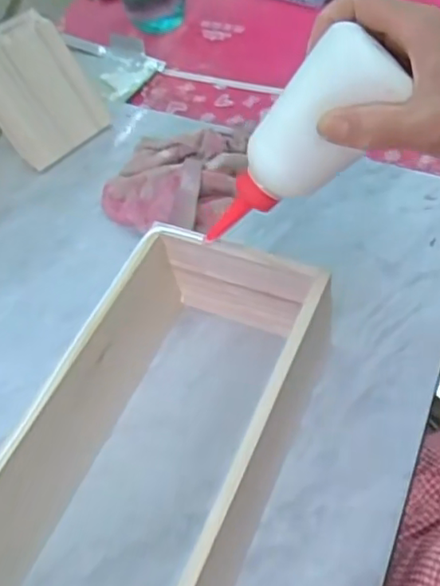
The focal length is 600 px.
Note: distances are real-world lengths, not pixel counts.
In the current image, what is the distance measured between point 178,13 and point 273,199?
0.496m

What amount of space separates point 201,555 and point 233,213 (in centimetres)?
18.9

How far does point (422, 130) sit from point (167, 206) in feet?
0.826

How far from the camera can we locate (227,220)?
38.0 centimetres

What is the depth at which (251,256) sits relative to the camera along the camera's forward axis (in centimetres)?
38.3

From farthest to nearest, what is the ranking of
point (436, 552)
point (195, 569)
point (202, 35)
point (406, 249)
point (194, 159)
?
point (202, 35)
point (194, 159)
point (406, 249)
point (436, 552)
point (195, 569)

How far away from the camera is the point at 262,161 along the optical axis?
0.343 metres

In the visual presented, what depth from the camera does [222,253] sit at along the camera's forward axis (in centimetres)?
39.3

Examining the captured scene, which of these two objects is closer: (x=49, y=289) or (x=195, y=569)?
(x=195, y=569)

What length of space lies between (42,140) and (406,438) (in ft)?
1.355

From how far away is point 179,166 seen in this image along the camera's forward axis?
0.532 m

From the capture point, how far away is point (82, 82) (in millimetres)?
592

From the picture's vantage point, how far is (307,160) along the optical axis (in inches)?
13.07

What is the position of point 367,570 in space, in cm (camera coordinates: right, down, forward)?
(8.6, 15.9, 35.6)

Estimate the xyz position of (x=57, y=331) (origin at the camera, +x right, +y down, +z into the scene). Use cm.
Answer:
(-12.2, 2.8, 48.2)

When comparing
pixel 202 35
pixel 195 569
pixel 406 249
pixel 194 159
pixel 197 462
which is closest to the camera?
pixel 195 569

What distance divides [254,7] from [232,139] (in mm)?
282

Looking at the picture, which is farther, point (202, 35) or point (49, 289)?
point (202, 35)

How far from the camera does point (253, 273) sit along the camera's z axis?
395 millimetres

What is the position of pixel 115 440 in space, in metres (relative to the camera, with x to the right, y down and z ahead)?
(-0.067, 0.096, 0.420)

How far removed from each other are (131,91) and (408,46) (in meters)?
0.423

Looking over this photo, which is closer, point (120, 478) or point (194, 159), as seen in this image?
point (120, 478)

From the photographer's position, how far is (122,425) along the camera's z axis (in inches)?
16.70
